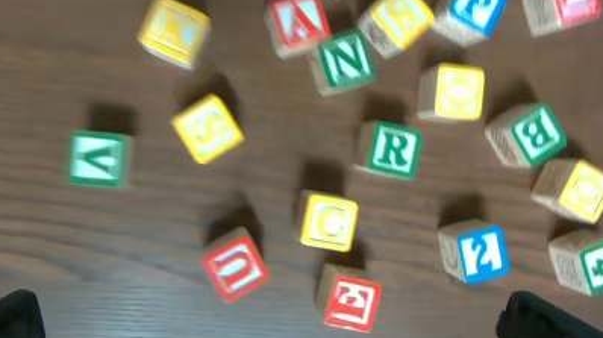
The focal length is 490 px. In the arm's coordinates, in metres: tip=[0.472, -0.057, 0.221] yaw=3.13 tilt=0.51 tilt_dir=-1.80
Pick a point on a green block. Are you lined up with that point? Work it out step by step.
Green block: at (100, 147)
Going straight down, the gripper lands at: (222, 214)
Gap right in the picture ≈ -0.070 m
Gap up in the picture ≈ 0.040 m
Picture right, in the arm's axes = (cos(yaw), sin(yaw)) = (cos(3.13), sin(3.13)) = (-1.000, 0.012)
Picture up, in the arm's axes = (-sin(yaw), cos(yaw)) = (-0.012, -1.000)
Move = gap right × picture right + gap up × picture up = -0.070 × (-1.000, 0.012) + 0.040 × (-0.012, -1.000) = (0.070, -0.041) m
New position = tip + move = (0.472, -0.057) + (0.070, -0.041) = (0.542, -0.098) m
Length of the move = √(0.070² + (-0.041)²) = 0.081 m
Lined up (within 0.02 m)? 0.081 ≥ 0.02, so no
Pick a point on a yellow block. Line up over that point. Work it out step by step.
Yellow block: at (208, 129)
Going straight down, the gripper lands at: (222, 214)
Gap right in the picture ≈ -0.011 m
Gap up in the picture ≈ 0.052 m
Picture right, in the arm's axes = (cos(yaw), sin(yaw)) = (cos(3.13), sin(3.13)) = (-1.000, 0.012)
Picture up, in the arm's axes = (-sin(yaw), cos(yaw)) = (-0.012, -1.000)
Move = gap right × picture right + gap up × picture up = -0.011 × (-1.000, 0.012) + 0.052 × (-0.012, -1.000) = (0.010, -0.052) m
New position = tip + move = (0.472, -0.057) + (0.010, -0.052) = (0.482, -0.109) m
Length of the move = √(0.010² + (-0.052)²) = 0.053 m
Lined up already (within 0.02 m)? 0.053 ≥ 0.02, so no
